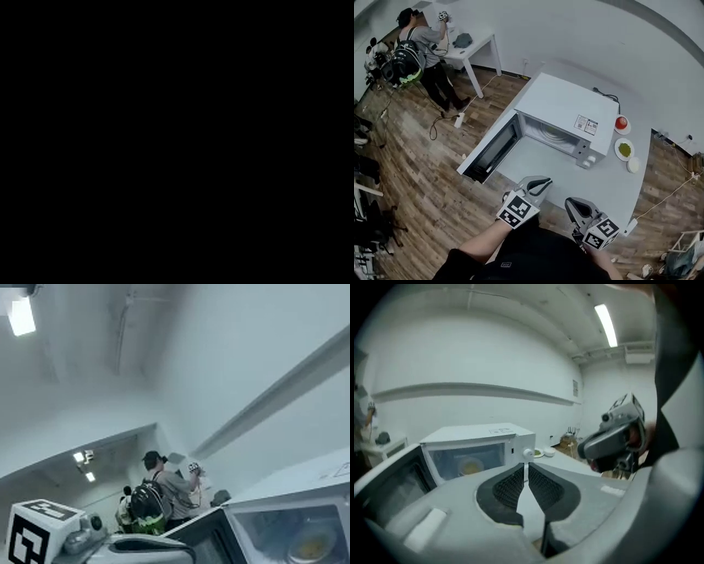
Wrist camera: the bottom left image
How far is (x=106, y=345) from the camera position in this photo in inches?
108.11

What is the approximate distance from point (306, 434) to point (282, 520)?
40.70 inches

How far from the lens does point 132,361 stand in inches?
118.20

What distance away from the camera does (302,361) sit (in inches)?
42.30

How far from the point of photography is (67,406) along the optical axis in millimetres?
2538

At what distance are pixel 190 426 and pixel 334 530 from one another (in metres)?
2.113

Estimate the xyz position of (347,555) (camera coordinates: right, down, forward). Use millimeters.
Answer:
(380, 252, 235)

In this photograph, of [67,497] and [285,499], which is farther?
[67,497]

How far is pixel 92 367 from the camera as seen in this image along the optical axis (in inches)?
116.25

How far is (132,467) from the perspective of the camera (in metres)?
5.329

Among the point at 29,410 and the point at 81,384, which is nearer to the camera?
the point at 29,410

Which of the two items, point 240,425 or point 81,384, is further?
point 81,384

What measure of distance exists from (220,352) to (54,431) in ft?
7.279

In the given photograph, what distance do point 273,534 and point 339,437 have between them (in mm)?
1036

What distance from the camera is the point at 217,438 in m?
2.235

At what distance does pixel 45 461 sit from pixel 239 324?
8.631 feet

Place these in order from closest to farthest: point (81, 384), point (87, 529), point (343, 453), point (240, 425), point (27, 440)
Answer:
point (87, 529)
point (343, 453)
point (240, 425)
point (27, 440)
point (81, 384)

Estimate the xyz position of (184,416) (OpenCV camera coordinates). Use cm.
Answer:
(11.9, -9.9, 249.3)

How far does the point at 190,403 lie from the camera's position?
2.300 metres

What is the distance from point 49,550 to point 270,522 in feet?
1.959

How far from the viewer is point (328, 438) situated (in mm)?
1107

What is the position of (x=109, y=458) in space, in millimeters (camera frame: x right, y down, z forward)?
(-1963, 951, 5345)

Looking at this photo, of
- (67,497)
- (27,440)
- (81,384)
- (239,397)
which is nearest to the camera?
(239,397)
